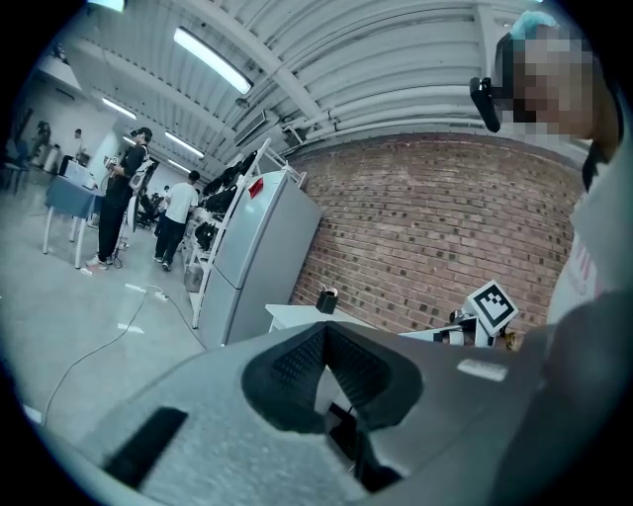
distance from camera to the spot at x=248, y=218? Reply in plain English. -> It's roughly 98.7 centimetres from the lens.
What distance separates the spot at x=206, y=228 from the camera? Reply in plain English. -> 141.0 centimetres.
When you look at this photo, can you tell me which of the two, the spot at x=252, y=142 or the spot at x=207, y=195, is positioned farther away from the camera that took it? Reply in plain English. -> The spot at x=207, y=195 is further away.
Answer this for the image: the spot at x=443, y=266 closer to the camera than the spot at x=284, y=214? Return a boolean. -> True
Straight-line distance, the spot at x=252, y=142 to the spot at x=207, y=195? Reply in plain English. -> 147.0 centimetres or so.
